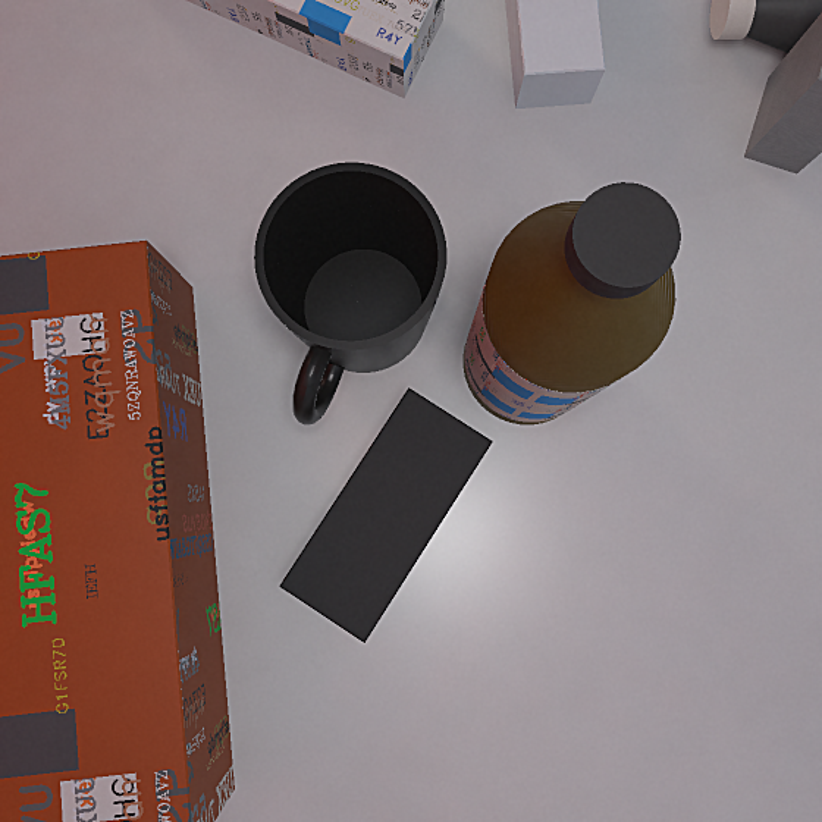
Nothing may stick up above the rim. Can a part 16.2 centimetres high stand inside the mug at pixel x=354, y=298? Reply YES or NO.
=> NO.
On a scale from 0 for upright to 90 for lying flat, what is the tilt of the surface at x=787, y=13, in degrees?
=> Approximately 46°.
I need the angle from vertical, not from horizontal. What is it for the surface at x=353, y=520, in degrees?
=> Approximately 90°.
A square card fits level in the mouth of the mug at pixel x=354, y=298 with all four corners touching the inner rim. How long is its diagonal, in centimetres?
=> Approximately 7.2 centimetres.
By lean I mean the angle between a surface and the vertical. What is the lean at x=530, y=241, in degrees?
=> Approximately 25°.
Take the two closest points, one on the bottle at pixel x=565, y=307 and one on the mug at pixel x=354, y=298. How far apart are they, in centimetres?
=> Approximately 1.6 centimetres.
